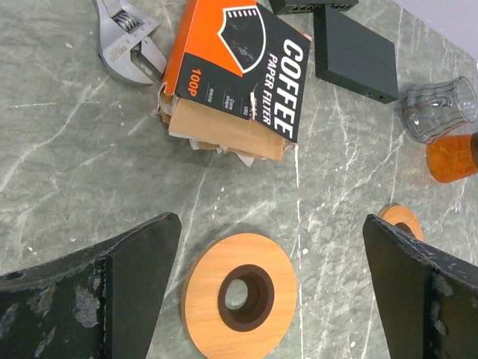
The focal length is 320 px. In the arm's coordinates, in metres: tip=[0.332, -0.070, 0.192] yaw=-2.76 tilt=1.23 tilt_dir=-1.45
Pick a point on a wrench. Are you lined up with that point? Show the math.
Wrench: at (119, 48)
Where the gripper would land if lowered vertically: (156, 240)
Error right in the image ≈ -0.056 m
Error up in the image ≈ 0.159 m
Image right, in the arm's axes = (cos(yaw), sin(yaw)) = (cos(-2.76), sin(-2.76)) = (-0.928, -0.372)
Image up, in the arm's axes = (-sin(yaw), cos(yaw)) = (0.372, -0.928)
Move = error right * image right + error up * image up = -0.056 * (-0.928, -0.372) + 0.159 * (0.372, -0.928) = (0.111, -0.127) m
Target = tip + move = (0.332, -0.070) + (0.111, -0.127) = (0.443, -0.197) m
Distance to move = sqrt(0.111^2 + (-0.127)^2) = 0.169 m
Lined up (within 0.02 m)? 0.169 >= 0.02, so no
